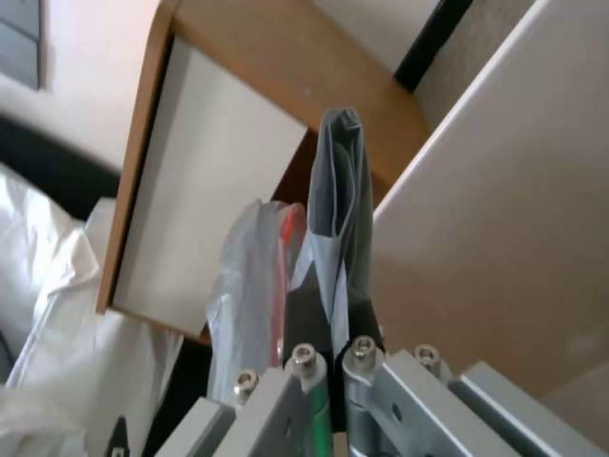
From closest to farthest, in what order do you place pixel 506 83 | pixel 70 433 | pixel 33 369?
1. pixel 506 83
2. pixel 70 433
3. pixel 33 369

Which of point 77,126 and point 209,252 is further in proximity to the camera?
point 77,126

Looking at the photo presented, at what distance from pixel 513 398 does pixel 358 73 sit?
1.603 feet

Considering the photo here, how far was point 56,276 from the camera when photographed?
54.5cm

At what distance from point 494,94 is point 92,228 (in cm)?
71.4

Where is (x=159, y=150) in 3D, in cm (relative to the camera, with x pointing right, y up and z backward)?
(-15.6, 6.5, -33.1)

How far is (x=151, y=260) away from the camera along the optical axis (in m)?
0.42

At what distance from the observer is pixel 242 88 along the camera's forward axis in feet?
1.01

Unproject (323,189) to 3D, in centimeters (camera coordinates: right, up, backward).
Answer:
(0.7, 1.1, -11.4)

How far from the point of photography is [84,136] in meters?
0.68

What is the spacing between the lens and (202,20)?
0.30 metres

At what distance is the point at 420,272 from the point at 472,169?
7.0 centimetres

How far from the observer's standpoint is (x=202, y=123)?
1.051 ft

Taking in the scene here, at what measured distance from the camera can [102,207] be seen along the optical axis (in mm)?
677

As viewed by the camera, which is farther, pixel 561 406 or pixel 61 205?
pixel 61 205

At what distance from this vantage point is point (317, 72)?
0.40 metres

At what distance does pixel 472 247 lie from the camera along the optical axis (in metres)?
0.21

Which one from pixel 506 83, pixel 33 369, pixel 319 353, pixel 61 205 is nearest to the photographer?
pixel 319 353

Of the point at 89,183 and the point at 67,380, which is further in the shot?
the point at 89,183

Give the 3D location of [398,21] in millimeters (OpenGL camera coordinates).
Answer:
(178, 297, -583)

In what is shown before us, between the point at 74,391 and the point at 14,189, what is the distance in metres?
0.35

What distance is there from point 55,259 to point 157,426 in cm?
30.5

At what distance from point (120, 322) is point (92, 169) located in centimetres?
31.9
